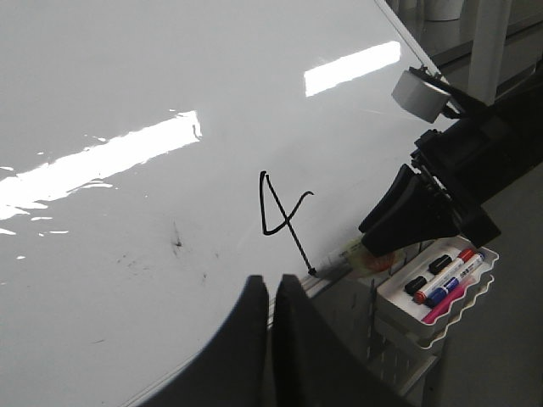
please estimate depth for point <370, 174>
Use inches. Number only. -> 18.9
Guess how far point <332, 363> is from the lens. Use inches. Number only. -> 2.9
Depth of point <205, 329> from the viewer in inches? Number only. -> 12.9
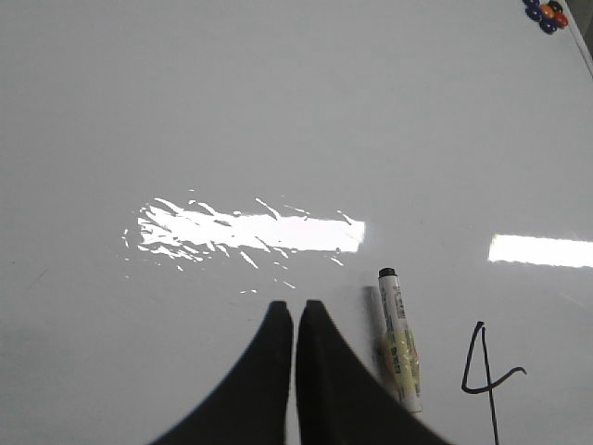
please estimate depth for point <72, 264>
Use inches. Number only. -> 11.9
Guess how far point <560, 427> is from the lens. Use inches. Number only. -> 15.8
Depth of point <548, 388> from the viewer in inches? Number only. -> 16.3
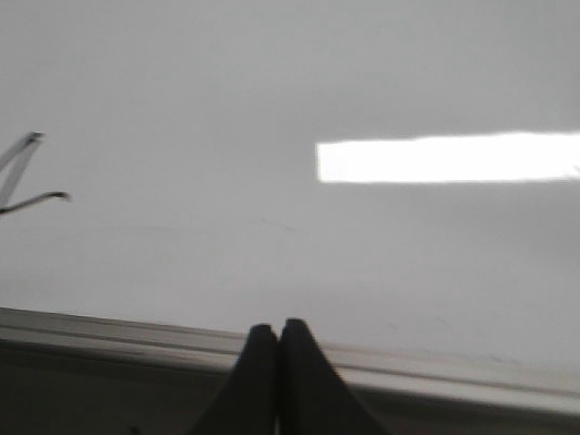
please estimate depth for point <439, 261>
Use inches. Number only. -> 10.3
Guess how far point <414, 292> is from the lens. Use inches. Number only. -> 10.1
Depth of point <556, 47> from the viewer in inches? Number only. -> 11.4
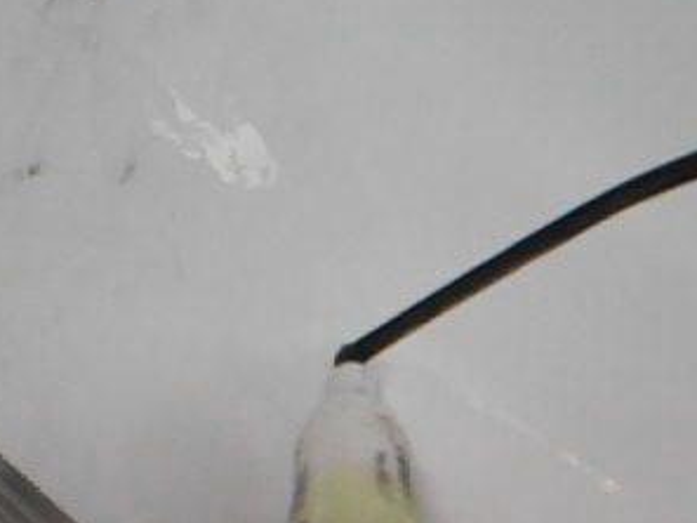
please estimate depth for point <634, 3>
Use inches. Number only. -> 6.3
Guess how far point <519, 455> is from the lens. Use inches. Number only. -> 6.4
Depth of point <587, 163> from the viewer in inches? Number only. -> 6.3
